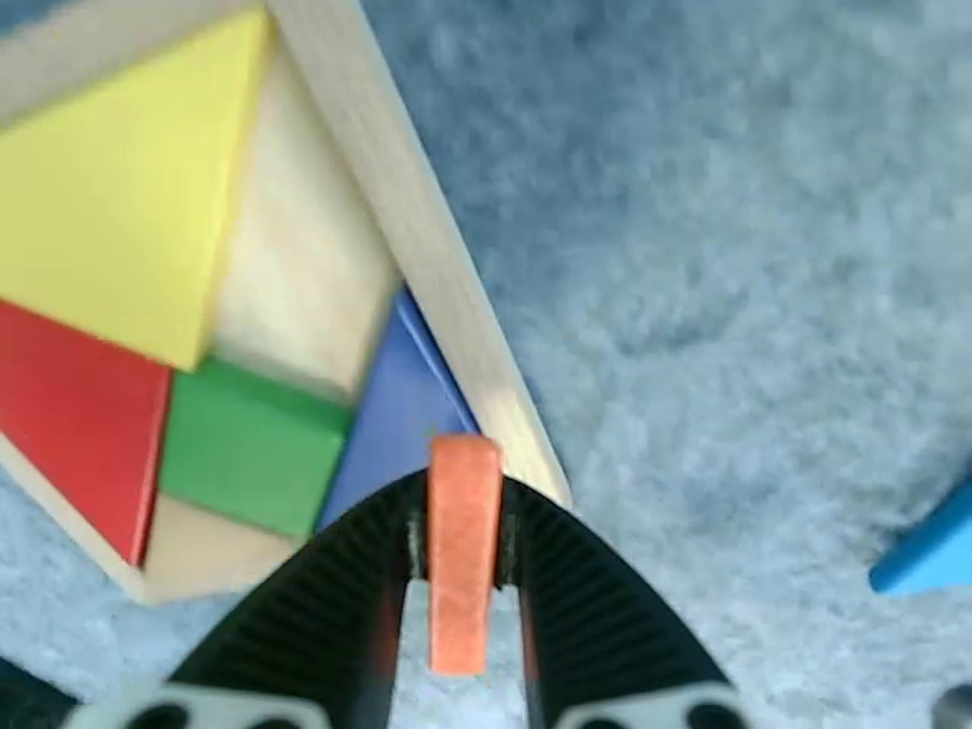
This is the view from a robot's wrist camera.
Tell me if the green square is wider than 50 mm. No.
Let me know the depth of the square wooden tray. 115 mm.
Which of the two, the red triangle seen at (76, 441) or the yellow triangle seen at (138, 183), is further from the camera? The red triangle.
